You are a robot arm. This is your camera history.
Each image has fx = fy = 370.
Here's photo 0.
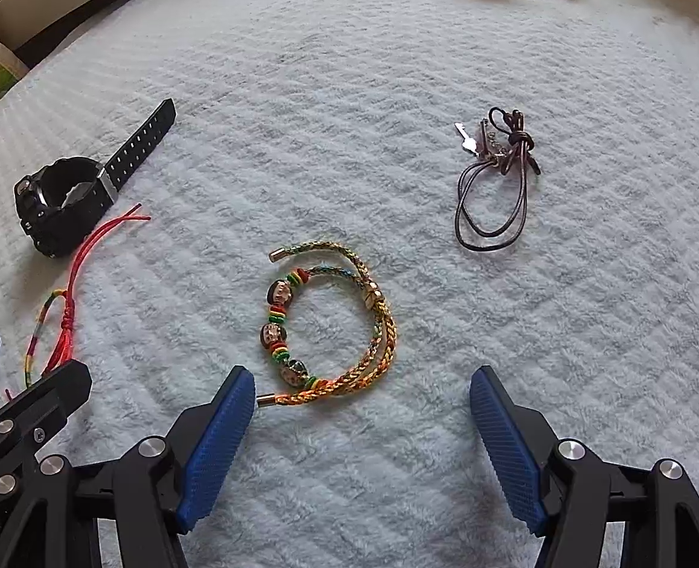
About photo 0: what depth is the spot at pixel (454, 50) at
About 23.5 centimeters.
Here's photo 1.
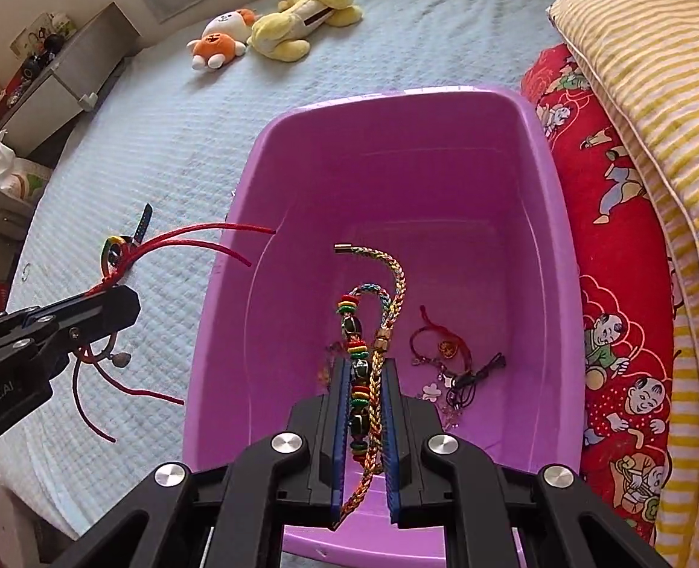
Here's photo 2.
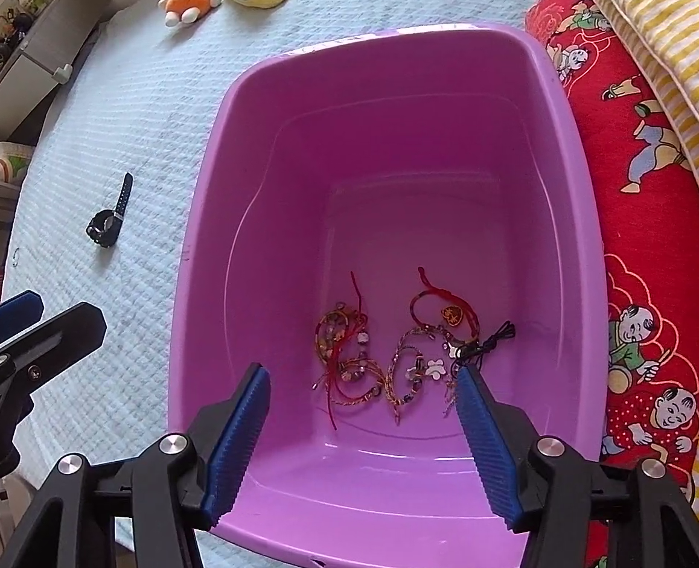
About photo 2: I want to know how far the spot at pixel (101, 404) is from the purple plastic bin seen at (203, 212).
About 45.3 centimeters.
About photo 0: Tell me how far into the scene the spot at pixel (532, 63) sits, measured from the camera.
About 22.3 centimeters.
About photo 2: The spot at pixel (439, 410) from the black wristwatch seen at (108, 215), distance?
About 58.4 centimeters.
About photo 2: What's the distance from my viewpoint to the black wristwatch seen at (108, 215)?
About 52.9 centimeters.
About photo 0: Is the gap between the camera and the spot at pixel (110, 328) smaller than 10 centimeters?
Nope.
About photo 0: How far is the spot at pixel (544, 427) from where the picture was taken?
About 8.1 centimeters.
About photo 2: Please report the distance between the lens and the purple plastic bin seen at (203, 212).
About 24.4 centimeters.
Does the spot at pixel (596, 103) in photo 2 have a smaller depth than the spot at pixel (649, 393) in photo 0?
Nope.
